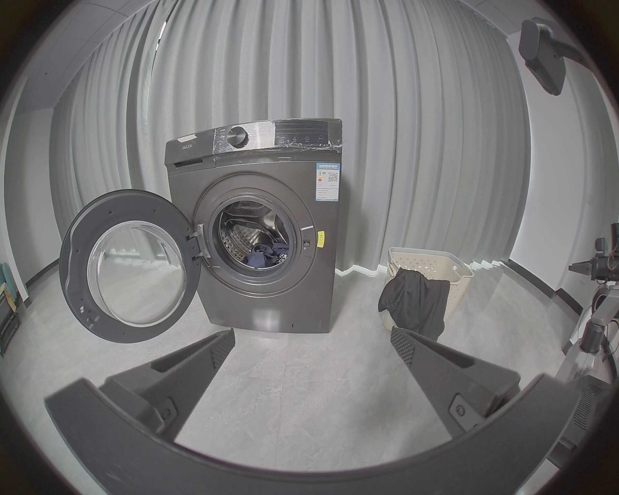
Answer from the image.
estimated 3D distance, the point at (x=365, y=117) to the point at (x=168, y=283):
1.31 metres.
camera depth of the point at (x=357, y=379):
0.53 metres.
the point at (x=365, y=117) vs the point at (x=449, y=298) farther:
The point at (x=365, y=117).
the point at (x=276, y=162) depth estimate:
0.45 metres.
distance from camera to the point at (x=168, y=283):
0.44 metres.
